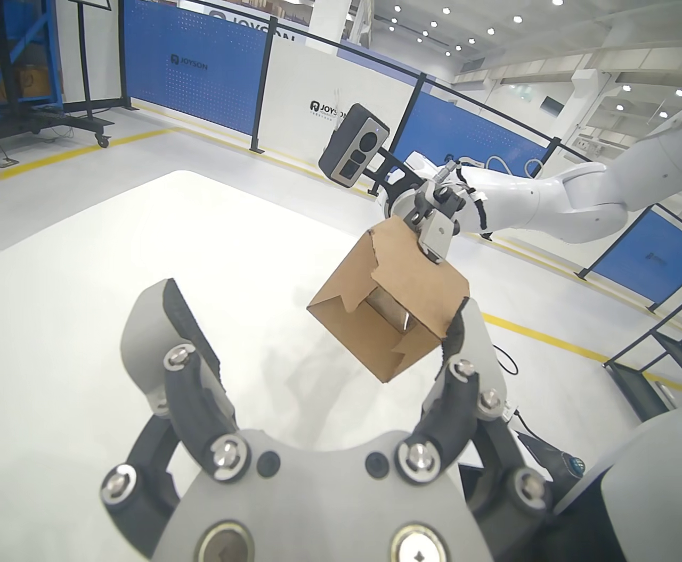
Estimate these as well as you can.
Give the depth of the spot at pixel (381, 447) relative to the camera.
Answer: Approximately 5.8 centimetres
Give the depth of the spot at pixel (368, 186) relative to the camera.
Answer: Approximately 286.4 centimetres
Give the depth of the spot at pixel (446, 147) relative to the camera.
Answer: Approximately 249.9 centimetres
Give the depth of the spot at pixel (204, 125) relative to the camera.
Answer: Approximately 273.2 centimetres
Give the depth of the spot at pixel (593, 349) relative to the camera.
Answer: Approximately 181.3 centimetres
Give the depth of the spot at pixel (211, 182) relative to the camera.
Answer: Approximately 58.1 centimetres
